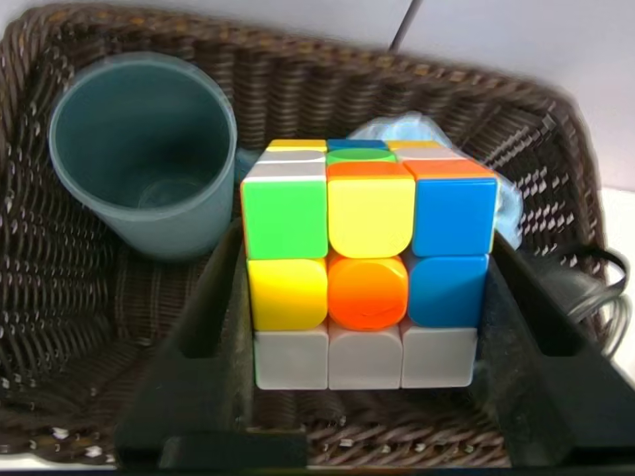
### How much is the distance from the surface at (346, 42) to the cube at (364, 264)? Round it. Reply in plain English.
The segment joining the surface at (346, 42) and the cube at (364, 264) has a length of 17 centimeters.

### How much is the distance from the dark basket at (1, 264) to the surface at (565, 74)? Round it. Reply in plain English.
The segment joining the dark basket at (1, 264) and the surface at (565, 74) has a length of 30 centimeters.

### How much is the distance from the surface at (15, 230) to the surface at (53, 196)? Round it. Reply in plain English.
The segment joining the surface at (15, 230) and the surface at (53, 196) has a length of 3 centimeters.

